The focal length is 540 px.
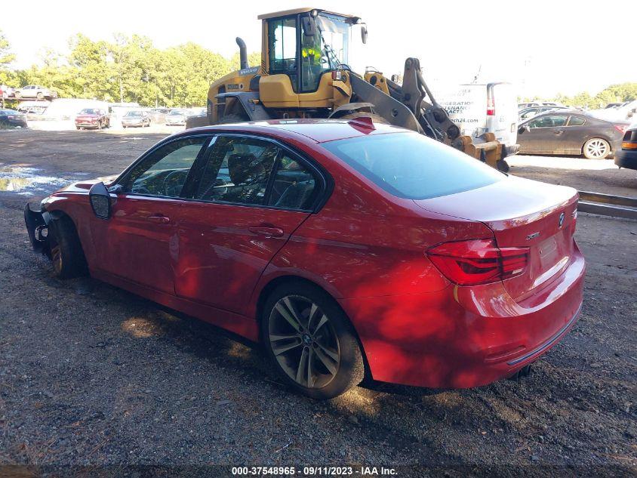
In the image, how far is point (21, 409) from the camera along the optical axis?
3.15m

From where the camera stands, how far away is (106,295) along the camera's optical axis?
496 cm

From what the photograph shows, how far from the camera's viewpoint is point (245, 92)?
1258 centimetres

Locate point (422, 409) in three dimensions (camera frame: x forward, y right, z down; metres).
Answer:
(3.14, 0.60, 0.99)

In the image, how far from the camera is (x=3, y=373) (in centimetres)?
356

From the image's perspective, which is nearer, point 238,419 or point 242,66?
point 238,419

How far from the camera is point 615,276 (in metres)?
5.42

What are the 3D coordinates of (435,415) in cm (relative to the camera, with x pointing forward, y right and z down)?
(308, 67, 100)

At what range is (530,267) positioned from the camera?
282cm

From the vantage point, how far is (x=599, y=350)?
3.80 metres

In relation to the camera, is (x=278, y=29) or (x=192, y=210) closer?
(x=192, y=210)

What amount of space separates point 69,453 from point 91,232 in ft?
7.68

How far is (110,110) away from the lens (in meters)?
45.3

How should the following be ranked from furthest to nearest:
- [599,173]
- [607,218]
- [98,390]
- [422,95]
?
[599,173], [422,95], [607,218], [98,390]

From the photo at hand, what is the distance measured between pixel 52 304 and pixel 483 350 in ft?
12.4

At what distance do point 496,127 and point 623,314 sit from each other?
32.9 ft

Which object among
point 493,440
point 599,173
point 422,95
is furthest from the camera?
point 599,173

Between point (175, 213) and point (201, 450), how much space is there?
169 centimetres

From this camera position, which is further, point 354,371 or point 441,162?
point 441,162

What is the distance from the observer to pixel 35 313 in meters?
4.55

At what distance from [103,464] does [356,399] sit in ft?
4.68

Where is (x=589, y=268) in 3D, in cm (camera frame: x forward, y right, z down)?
(567, 285, 31)

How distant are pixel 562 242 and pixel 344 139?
4.86 ft
